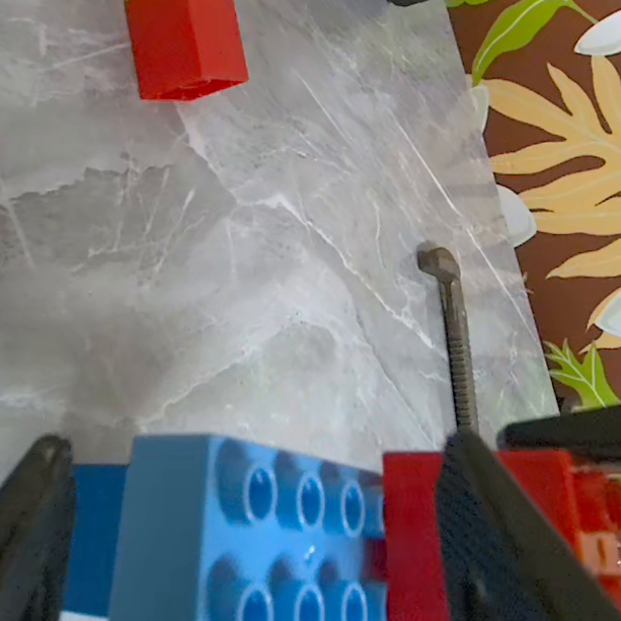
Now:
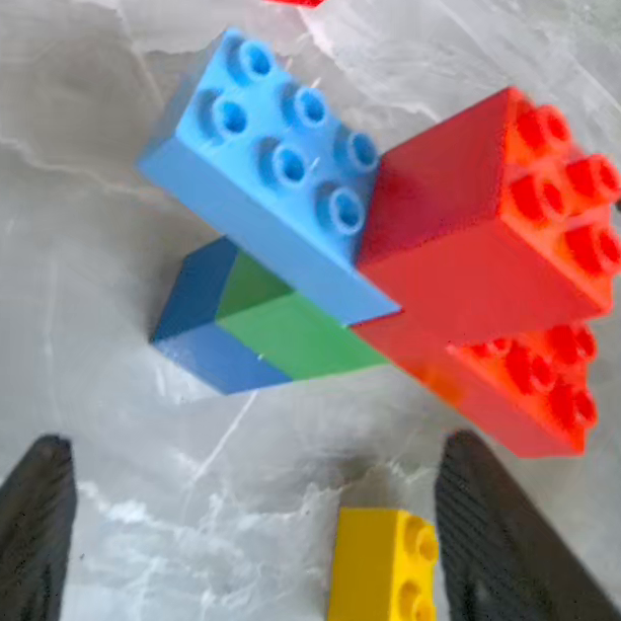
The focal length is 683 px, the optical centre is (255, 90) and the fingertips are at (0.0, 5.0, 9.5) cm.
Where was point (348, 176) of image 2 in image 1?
[343, 548]
